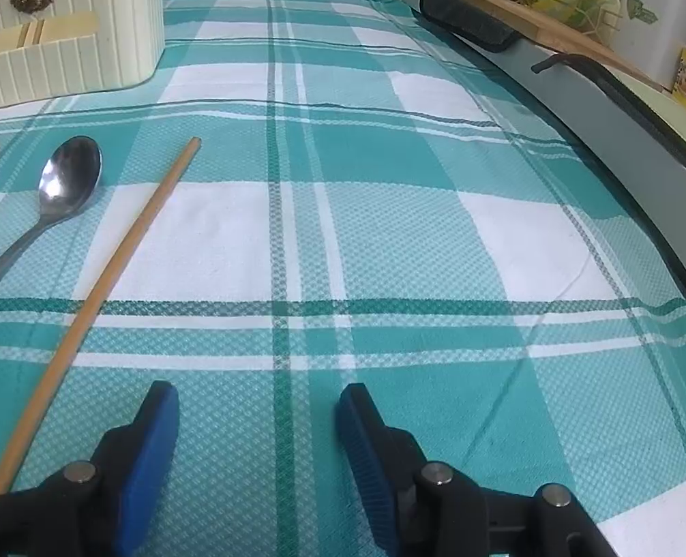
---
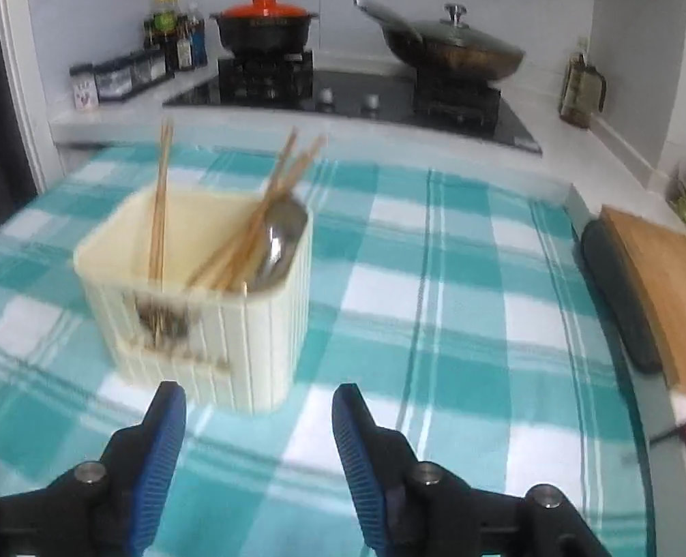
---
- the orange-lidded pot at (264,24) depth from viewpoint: 743 mm
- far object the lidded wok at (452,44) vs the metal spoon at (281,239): The lidded wok
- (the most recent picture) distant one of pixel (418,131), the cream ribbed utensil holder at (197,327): Pixel (418,131)
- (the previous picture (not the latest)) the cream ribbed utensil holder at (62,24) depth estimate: 204 mm
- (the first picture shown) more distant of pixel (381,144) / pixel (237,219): Pixel (381,144)
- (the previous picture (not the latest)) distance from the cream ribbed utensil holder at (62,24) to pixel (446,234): 285 mm
